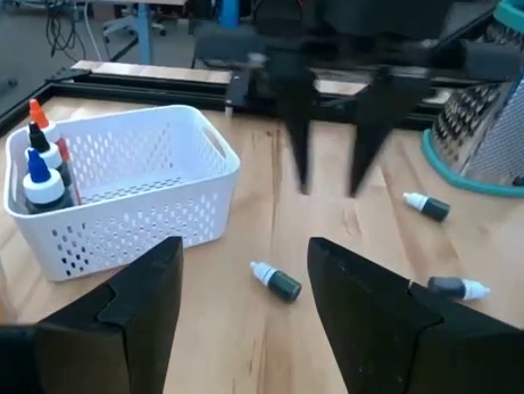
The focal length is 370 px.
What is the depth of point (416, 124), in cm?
56.7
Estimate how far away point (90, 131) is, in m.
0.400
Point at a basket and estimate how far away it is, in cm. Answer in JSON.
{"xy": [155, 165], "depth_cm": 45.3}
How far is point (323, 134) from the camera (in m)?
0.552
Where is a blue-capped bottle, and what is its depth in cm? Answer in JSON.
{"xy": [48, 196], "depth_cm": 28.2}
